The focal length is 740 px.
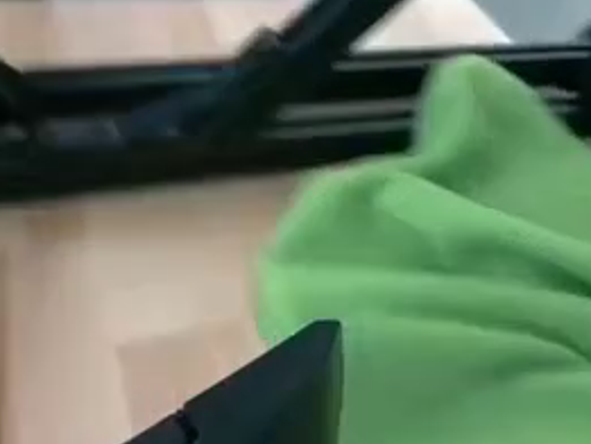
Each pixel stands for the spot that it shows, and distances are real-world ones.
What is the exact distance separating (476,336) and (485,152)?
12.2 cm

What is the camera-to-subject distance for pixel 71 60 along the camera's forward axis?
0.401 m

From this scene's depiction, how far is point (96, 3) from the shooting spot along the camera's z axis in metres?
0.448

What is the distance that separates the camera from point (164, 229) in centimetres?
31.2

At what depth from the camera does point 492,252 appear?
0.902 feet

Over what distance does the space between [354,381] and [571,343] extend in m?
0.083

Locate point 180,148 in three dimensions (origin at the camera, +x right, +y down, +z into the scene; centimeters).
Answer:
(-4.7, -3.1, 32.3)

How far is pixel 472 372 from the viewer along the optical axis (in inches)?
9.64

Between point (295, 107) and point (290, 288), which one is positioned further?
point (295, 107)

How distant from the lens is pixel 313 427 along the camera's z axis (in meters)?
0.088

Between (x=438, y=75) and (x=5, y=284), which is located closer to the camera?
(x=5, y=284)

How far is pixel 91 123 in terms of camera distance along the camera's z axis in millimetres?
316

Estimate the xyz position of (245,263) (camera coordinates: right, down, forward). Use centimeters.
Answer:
(-1.8, 1.7, 30.3)

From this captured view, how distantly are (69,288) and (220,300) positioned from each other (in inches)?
2.14

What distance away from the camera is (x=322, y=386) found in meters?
0.092

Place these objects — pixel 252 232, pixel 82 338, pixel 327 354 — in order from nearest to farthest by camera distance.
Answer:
1. pixel 327 354
2. pixel 82 338
3. pixel 252 232

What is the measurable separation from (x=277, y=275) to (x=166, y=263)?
1.86 inches

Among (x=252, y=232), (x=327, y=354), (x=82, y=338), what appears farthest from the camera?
(x=252, y=232)

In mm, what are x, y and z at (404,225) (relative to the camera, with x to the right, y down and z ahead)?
(44, 1, 288)

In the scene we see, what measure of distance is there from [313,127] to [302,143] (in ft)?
0.034

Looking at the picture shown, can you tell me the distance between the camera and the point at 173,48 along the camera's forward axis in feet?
1.371

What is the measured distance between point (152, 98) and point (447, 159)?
0.464ft

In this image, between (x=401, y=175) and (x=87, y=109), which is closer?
(x=401, y=175)
